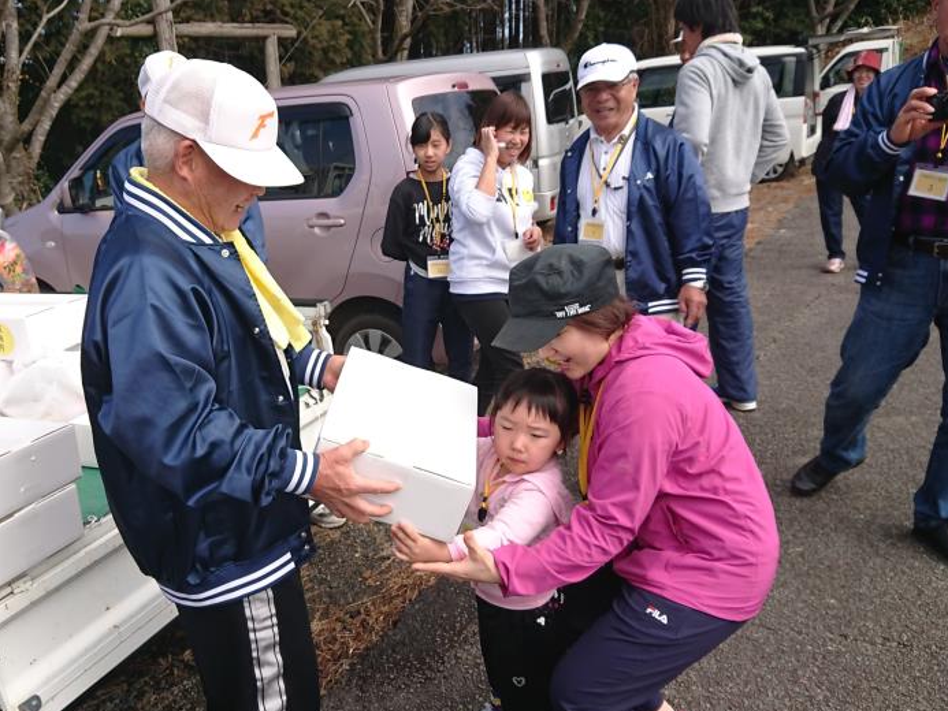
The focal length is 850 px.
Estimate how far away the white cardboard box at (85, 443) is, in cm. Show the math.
Edge pixels: (80, 415), (90, 467)
Actual size ~ 17.4 cm
Apparent size = sqrt((90 - 80)**2 + (467 - 415)**2) = 53 px
Depth = focal length * actual size / apparent size = 850 * 17.4 / 53 = 279.1 cm
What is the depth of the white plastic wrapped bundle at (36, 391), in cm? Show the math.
Edge pixels: (0, 399), (85, 399)
Actual size ~ 28.6 cm
Apparent size = 85 - 0 = 85 px
Depth = focal length * actual size / apparent size = 850 * 28.6 / 85 = 286.0 cm
